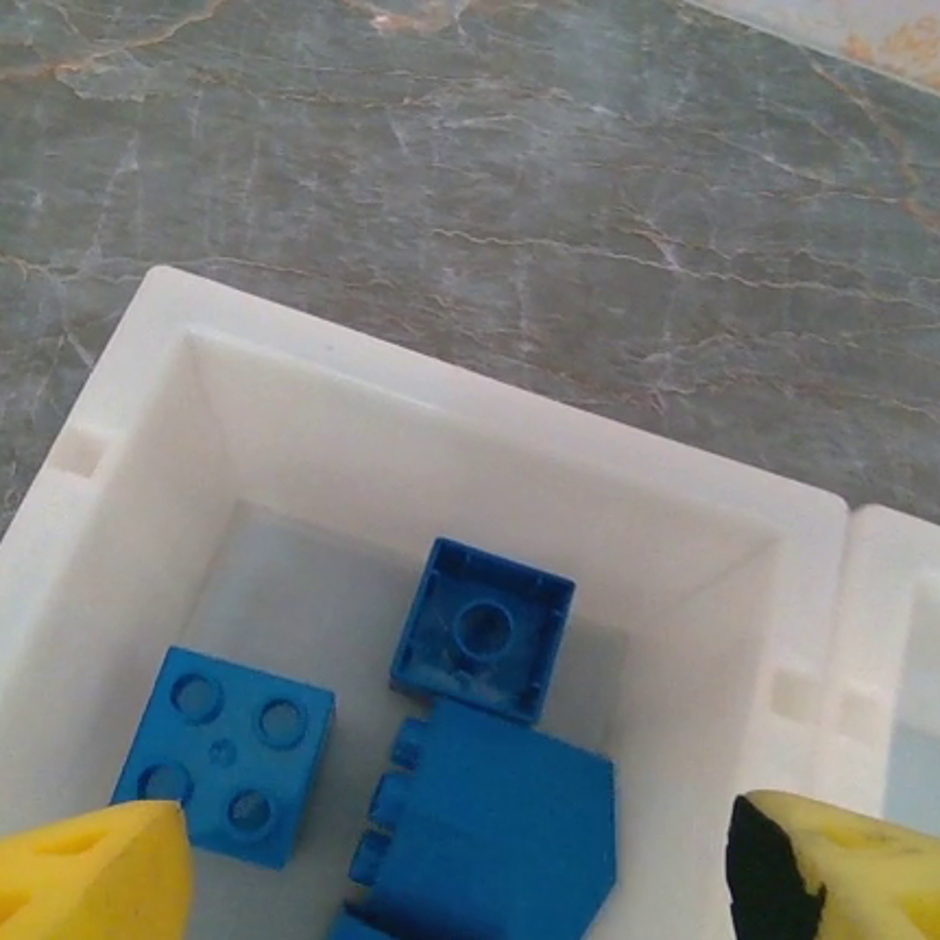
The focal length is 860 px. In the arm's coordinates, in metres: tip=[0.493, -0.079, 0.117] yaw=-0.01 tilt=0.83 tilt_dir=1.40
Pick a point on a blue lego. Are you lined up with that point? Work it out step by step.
Blue lego: at (483, 864)
Going straight down, the gripper lands at: (395, 843)
Offset right in the picture: about 0.016 m
Offset up in the picture: about -0.004 m
Picture right, in the arm's axes = (cos(yaw), sin(yaw)) = (cos(-0.01), sin(-0.01)) = (1.000, -0.010)
Picture up, in the arm's axes = (-sin(yaw), cos(yaw)) = (0.010, 1.000)
Move = offset right * picture right + offset up * picture up = 0.016 * (1.000, -0.010) + (-0.004) * (0.010, 1.000) = (0.016, -0.004) m
Target = tip + move = (0.493, -0.079) + (0.016, -0.004) = (0.509, -0.083) m
Distance to move = sqrt(0.016^2 + (-0.004)^2) = 0.016 m
Lined up (within 0.02 m)? 0.016 < 0.02, so yes
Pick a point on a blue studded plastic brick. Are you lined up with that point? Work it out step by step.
Blue studded plastic brick: at (230, 738)
Going straight down, the gripper lands at: (395, 843)
Offset right in the picture: about -0.029 m
Offset up in the picture: about 0.018 m
Picture right, in the arm's axes = (cos(yaw), sin(yaw)) = (cos(-0.01), sin(-0.01)) = (1.000, -0.010)
Picture up, in the arm's axes = (-sin(yaw), cos(yaw)) = (0.010, 1.000)
Move = offset right * picture right + offset up * picture up = -0.029 * (1.000, -0.010) + 0.018 * (0.010, 1.000) = (-0.029, 0.018) m
Target = tip + move = (0.493, -0.079) + (-0.029, 0.018) = (0.464, -0.061) m
Distance to move = sqrt((-0.029)^2 + 0.018^2) = 0.034 m
Lined up (within 0.02 m)? 0.034 >= 0.02, so no
